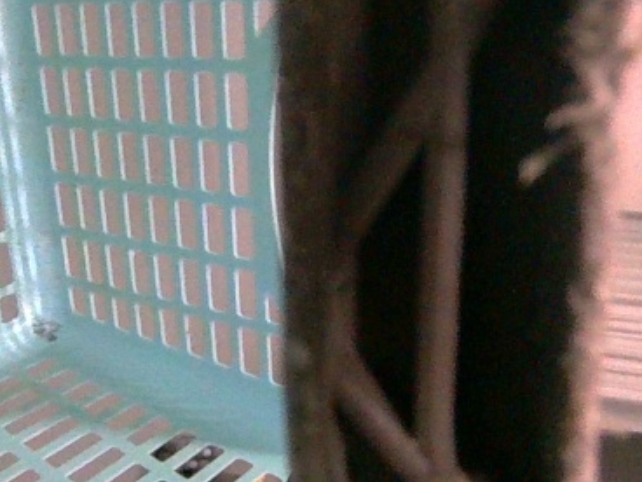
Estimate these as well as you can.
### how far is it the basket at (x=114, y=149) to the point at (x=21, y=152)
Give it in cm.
5.4cm.

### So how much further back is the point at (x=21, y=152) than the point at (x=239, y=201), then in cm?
4.6cm.

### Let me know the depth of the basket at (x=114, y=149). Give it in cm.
31.1cm.

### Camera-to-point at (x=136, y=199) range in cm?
31.3cm.

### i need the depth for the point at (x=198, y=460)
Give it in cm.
28.3cm.

